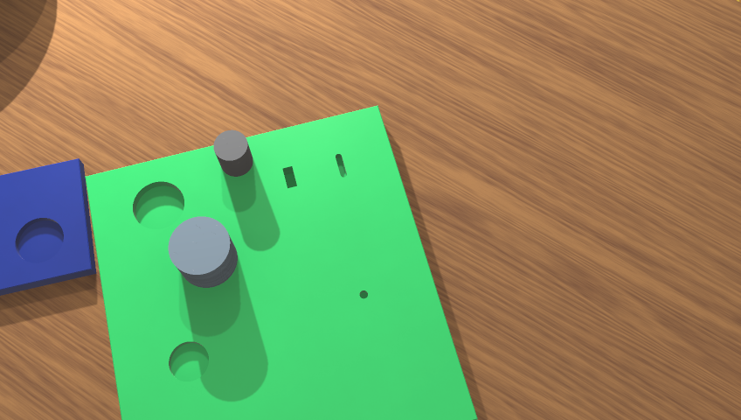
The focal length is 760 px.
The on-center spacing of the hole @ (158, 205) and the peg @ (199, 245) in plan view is 0.05 m.
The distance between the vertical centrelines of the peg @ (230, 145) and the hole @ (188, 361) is 0.13 m.
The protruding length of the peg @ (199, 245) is 0.03 m.
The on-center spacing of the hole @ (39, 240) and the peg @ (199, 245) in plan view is 0.11 m.
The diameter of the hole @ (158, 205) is 0.03 m.
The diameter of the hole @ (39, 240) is 0.03 m.
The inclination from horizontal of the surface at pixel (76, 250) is 0°.
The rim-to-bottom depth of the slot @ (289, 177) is 0.01 m.
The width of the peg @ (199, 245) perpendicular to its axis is 0.04 m.
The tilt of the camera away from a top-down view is 22°.
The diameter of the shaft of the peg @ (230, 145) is 0.02 m.
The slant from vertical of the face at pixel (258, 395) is 90°.
